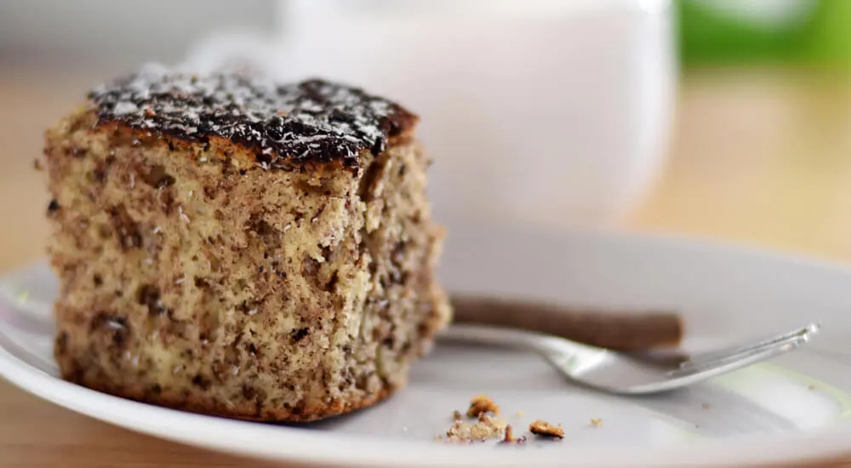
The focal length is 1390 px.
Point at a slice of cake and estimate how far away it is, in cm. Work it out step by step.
Position in the image: (242, 245)
Endpoints: (51, 204), (442, 293)
Apparent span = sqrt((442 - 51)^2 + (293 - 204)^2) = 401 px
Actual span: about 6.6 cm
Distance from the camera = focal length * actual span / apparent span = 1390 * 6.6 / 401 = 22.9 cm
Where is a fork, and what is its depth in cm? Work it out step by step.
Position in the image: (626, 364)
Endpoints: (442, 339), (818, 331)
Apparent span = sqrt((818 - 442)^2 + (339 - 331)^2) = 376 px
Actual span: about 6.7 cm
Distance from the camera = focal length * actual span / apparent span = 1390 * 6.7 / 376 = 24.8 cm
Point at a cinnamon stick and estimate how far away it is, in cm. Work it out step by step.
Position in the image: (574, 322)
Endpoints: (454, 306), (682, 335)
Apparent span = sqrt((682 - 454)^2 + (335 - 306)^2) = 230 px
Actual span: about 4.5 cm
Distance from the camera = focal length * actual span / apparent span = 1390 * 4.5 / 230 = 27.2 cm
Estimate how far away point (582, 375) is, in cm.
24.9
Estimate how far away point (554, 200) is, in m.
0.346
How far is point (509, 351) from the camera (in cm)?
27.0
